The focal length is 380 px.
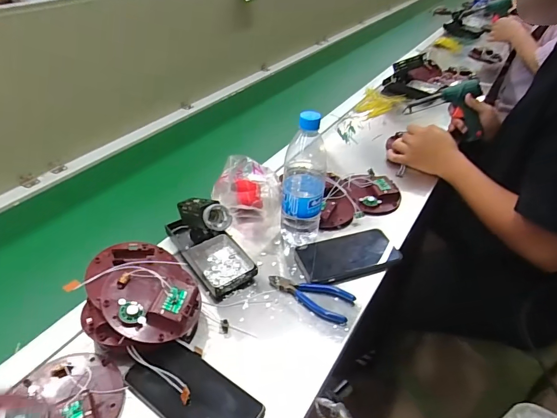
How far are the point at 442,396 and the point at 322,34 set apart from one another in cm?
151.5

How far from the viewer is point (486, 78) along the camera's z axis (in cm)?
133.4

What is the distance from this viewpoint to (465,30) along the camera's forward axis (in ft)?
5.57

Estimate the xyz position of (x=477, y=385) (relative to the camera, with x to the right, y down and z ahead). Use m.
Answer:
(0.490, 0.434, 0.941)

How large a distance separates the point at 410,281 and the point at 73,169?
90.0 centimetres

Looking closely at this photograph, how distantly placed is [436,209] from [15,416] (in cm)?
87.7

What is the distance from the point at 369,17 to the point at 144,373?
76.27 inches

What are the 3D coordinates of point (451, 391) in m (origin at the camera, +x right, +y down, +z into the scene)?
(0.465, 0.489, 1.027)

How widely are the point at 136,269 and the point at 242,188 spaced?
10.88 inches

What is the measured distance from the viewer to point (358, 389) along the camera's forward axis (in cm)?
114.4

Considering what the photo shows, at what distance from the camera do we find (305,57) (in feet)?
4.66

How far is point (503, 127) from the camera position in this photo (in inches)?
28.63

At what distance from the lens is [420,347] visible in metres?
1.11

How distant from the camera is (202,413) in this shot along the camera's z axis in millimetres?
424

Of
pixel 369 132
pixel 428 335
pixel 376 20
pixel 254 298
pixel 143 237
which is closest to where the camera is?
pixel 254 298

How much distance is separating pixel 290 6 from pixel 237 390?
5.082 feet

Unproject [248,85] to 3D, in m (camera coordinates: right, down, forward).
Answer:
(-0.093, -0.391, 1.209)

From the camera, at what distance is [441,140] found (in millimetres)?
767

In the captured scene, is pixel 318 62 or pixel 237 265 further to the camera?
pixel 318 62

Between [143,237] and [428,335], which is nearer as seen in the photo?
[143,237]

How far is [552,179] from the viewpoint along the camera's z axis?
59.6cm

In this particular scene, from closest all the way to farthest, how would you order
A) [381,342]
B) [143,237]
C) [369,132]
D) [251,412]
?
[251,412]
[143,237]
[369,132]
[381,342]

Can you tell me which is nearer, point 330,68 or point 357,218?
point 357,218
